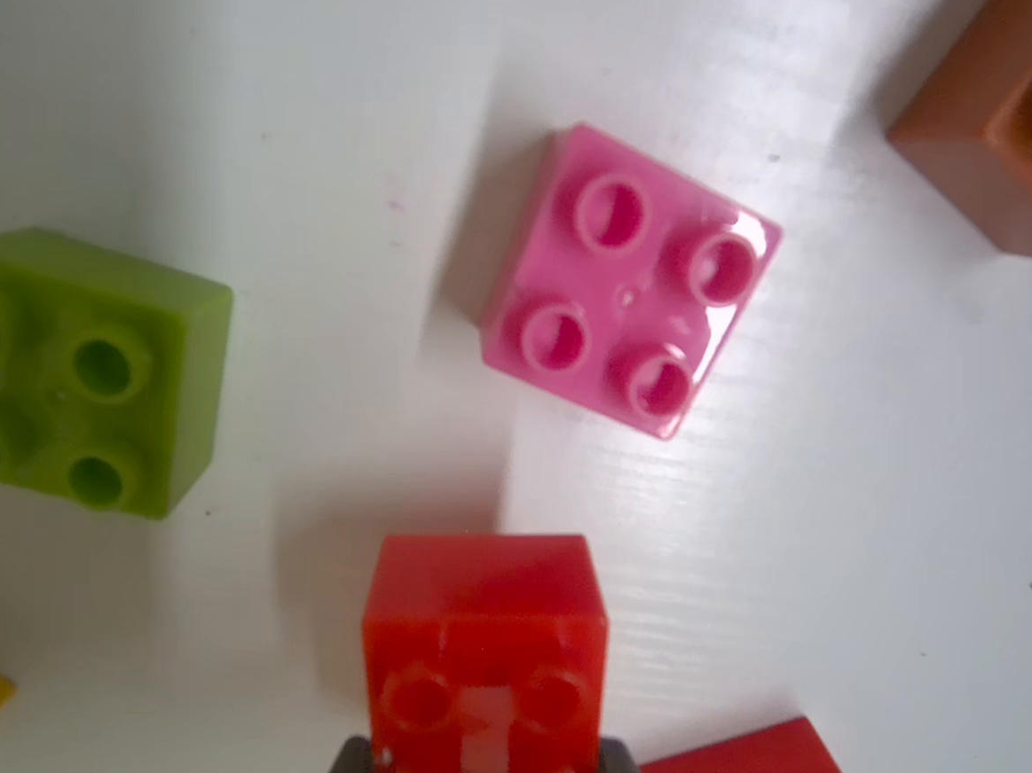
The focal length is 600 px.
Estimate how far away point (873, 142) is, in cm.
9.3
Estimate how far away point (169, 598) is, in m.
0.12
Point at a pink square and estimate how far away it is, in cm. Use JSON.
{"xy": [639, 263], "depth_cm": 8.3}
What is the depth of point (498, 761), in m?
0.08
